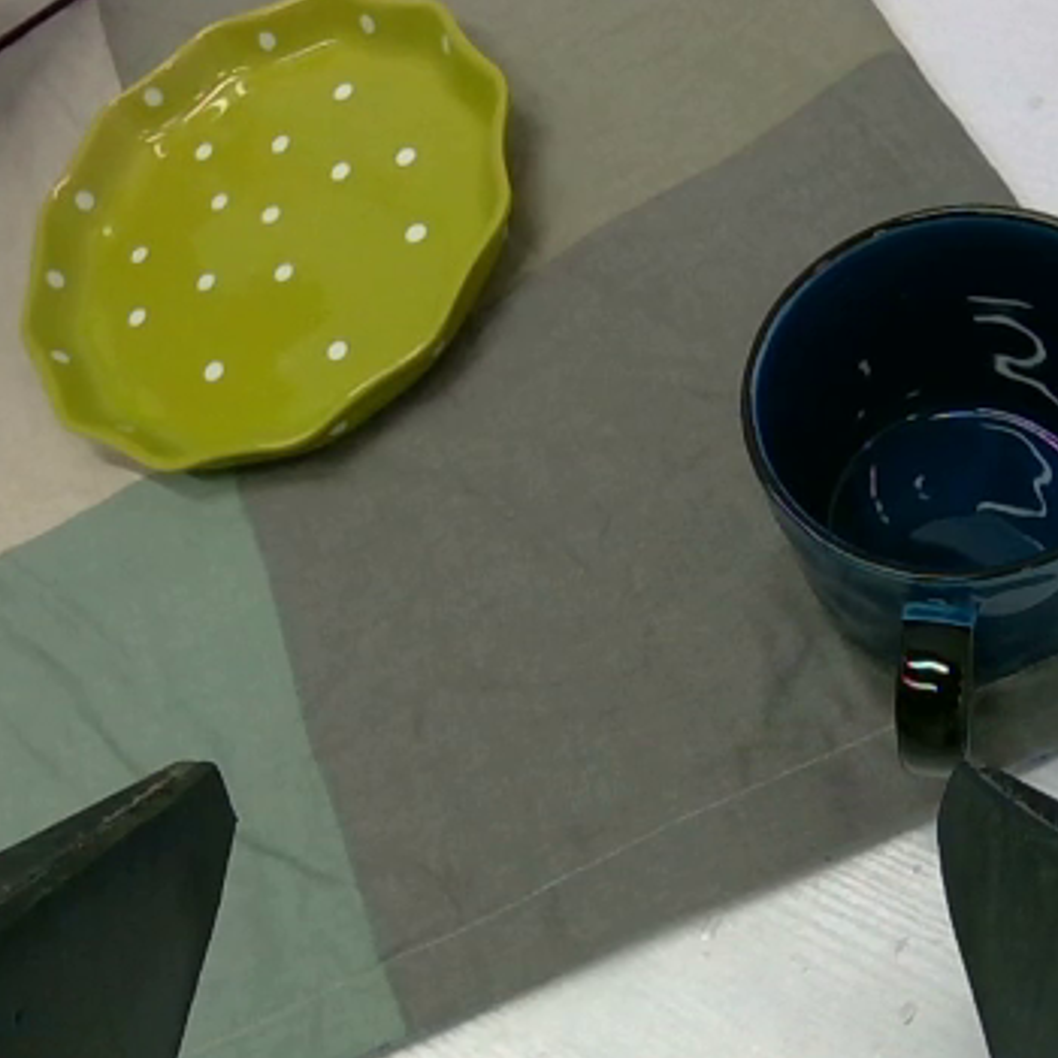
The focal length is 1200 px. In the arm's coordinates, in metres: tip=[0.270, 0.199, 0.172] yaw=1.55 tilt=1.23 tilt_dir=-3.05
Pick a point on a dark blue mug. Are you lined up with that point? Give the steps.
Dark blue mug: pixel (965, 385)
Where the gripper would land if lowered vertically: (789, 931)
Offset right in the picture: about 0.058 m
Offset up in the picture: about 0.135 m
Picture right, in the arm's axes = (cos(yaw), sin(yaw)) = (cos(1.55), sin(1.55)) = (0.021, 1.000)
Picture up, in the arm's axes = (-sin(yaw), cos(yaw)) = (-1.000, 0.021)
Move = offset right * picture right + offset up * picture up = 0.058 * (0.021, 1.000) + 0.135 * (-1.000, 0.021) = (-0.134, 0.061) m
New position = tip + move = (0.270, 0.199) + (-0.134, 0.061) = (0.136, 0.260) m
Distance to move = sqrt((-0.134)^2 + 0.061^2) = 0.147 m
Lined up (within 0.02 m)? 0.147 >= 0.02, so no
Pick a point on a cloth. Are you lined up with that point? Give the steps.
Cloth: pixel (503, 657)
Where the gripper would land if lowered vertically: (789, 931)
Offset right in the picture: about -0.078 m
Offset up in the picture: about 0.080 m
Picture right, in the arm's axes = (cos(yaw), sin(yaw)) = (cos(1.55), sin(1.55)) = (0.021, 1.000)
Picture up, in the arm's axes = (-sin(yaw), cos(yaw)) = (-1.000, 0.021)
Move = offset right * picture right + offset up * picture up = -0.078 * (0.021, 1.000) + 0.080 * (-1.000, 0.021) = (-0.082, -0.076) m
New position = tip + move = (0.270, 0.199) + (-0.082, -0.076) = (0.188, 0.123) m
Distance to move = sqrt((-0.082)^2 + (-0.076)^2) = 0.112 m
Lined up (within 0.02 m)? 0.112 >= 0.02, so no
